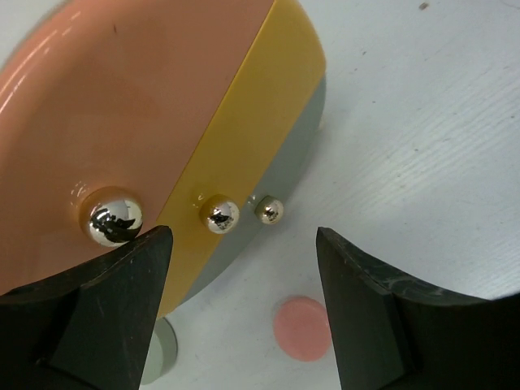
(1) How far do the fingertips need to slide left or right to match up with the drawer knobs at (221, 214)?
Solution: 13 millimetres to the left
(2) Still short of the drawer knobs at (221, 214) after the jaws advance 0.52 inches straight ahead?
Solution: yes
